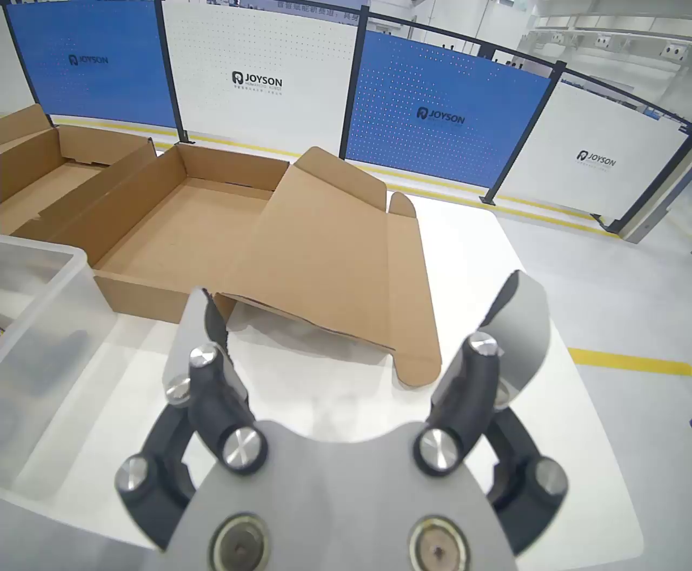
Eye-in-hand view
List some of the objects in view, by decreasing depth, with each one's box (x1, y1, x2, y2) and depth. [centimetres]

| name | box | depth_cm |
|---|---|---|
| white partition panel | [499, 83, 686, 218] | 206.2 |
| blue partition panel | [347, 31, 549, 187] | 203.0 |
| white partition panel | [163, 2, 357, 154] | 198.1 |
| open cardboard box | [49, 143, 441, 386] | 36.5 |

